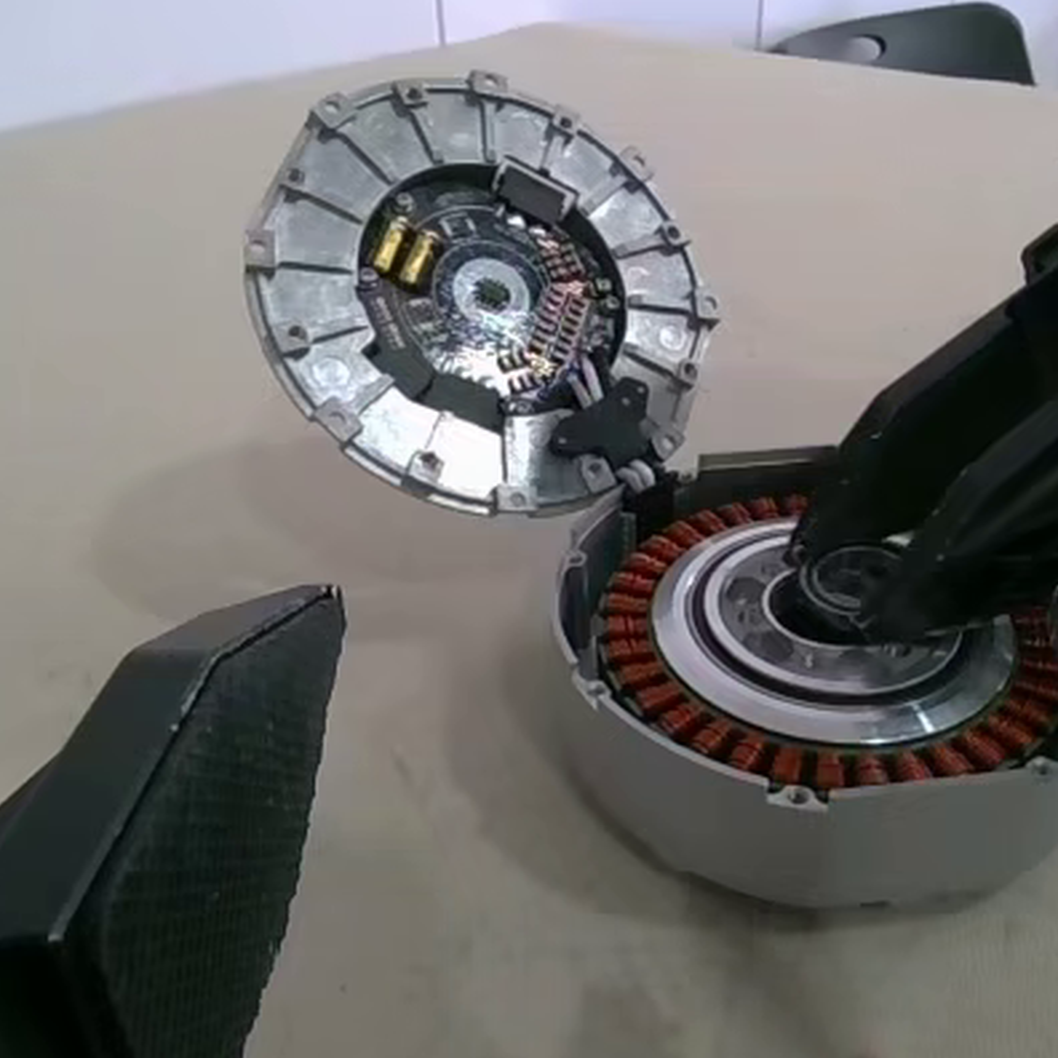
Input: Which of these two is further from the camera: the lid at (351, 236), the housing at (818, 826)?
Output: the lid
